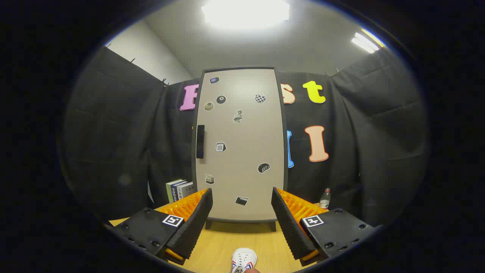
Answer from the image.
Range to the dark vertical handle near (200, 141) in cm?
46.0
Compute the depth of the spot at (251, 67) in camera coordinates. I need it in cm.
51.7
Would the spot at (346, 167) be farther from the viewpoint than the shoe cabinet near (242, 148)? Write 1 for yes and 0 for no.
1
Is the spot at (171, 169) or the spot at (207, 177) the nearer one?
spot at (207, 177)
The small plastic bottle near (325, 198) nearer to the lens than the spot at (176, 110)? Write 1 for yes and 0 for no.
1
